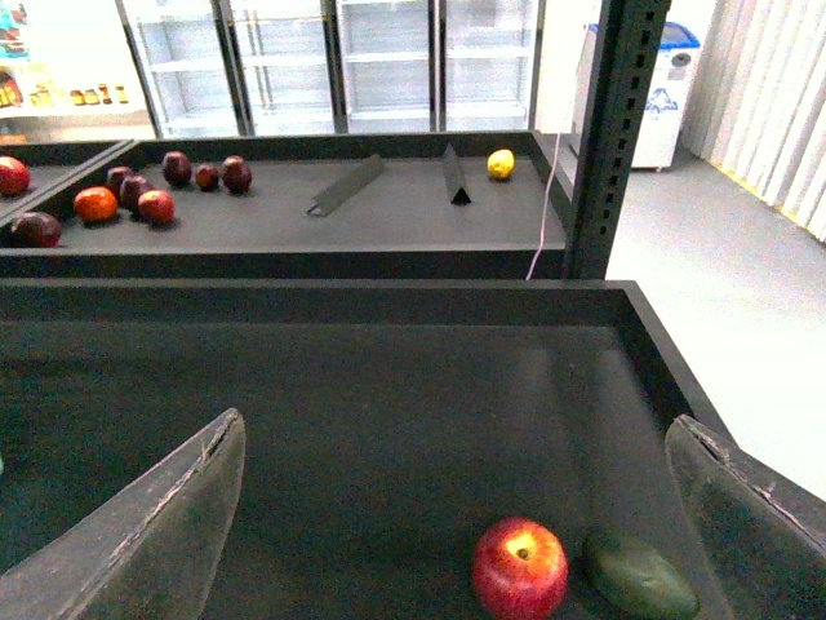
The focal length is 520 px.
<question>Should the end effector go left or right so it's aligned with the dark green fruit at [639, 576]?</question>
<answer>Right.</answer>
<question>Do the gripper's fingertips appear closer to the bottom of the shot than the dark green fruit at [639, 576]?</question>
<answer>No.</answer>
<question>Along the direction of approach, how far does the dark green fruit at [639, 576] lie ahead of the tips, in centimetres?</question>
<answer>18.5 centimetres.</answer>
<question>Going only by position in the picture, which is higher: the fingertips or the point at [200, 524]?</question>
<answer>The fingertips.</answer>
